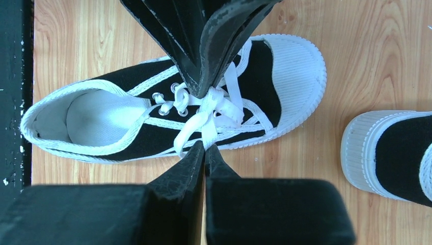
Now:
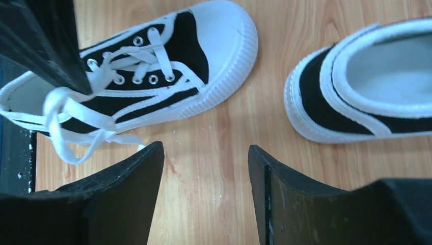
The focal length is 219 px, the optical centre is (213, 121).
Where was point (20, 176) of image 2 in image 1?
[6, 182]
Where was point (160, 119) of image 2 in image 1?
hidden
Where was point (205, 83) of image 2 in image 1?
[274, 127]
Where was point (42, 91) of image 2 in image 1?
[66, 102]
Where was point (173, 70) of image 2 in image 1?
[244, 108]
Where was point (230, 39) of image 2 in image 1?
[309, 86]
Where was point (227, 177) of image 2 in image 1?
hidden
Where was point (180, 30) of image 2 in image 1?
[254, 64]
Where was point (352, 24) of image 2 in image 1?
[407, 84]
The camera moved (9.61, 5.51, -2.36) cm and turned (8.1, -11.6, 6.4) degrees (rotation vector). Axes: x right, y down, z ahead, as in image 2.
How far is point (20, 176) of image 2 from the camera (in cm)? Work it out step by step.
Same point in image 1: (6, 182)
Lens distortion: small
Without the rotation = (6, 182) rotated by (-8.1, 11.6, -6.4) degrees = (78, 224)
Shift in x = 78 - 20 = 58 px
Pixels from centre = 78 - 213 = -135 px
Depth = (focal length * move right - pixels from centre * move ahead) / shift = (219 * 9.61 - (-135) * (-2.36)) / 58 = (2104.59 - 318.6) / 58 = 1785.99 / 58 = 30.8 cm
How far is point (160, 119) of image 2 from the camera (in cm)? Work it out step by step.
Same point in image 1: hidden, so can't triangulate
Depth by eye ≈ 21.8 cm
